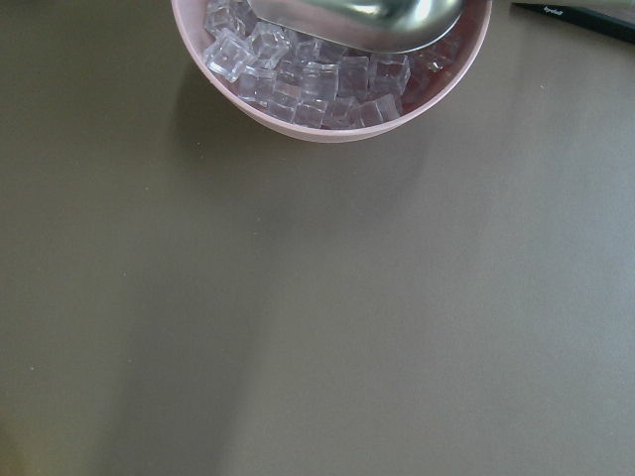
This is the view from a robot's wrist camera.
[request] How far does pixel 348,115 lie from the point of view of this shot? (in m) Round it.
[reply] 0.31 meters or so.
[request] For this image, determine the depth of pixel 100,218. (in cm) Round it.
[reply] The depth is 35 centimeters.
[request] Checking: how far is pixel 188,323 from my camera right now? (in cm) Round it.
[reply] Roughly 35 centimeters.
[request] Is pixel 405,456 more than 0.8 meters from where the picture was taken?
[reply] no
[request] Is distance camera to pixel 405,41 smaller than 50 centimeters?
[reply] yes
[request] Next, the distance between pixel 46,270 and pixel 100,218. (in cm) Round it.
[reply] I get 5 centimeters.
